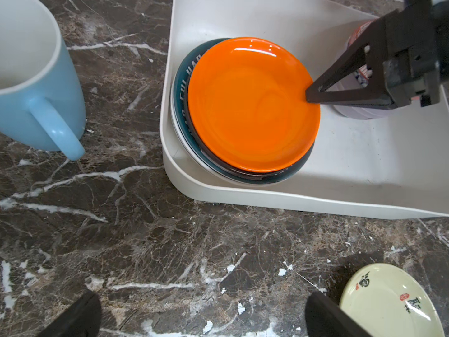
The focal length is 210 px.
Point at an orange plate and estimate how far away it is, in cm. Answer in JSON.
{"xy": [255, 119], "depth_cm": 23.8}
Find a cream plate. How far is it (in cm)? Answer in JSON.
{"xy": [386, 301], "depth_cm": 26.6}
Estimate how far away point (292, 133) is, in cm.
24.1
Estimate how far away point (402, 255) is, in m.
0.29
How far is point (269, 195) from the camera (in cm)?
18.3
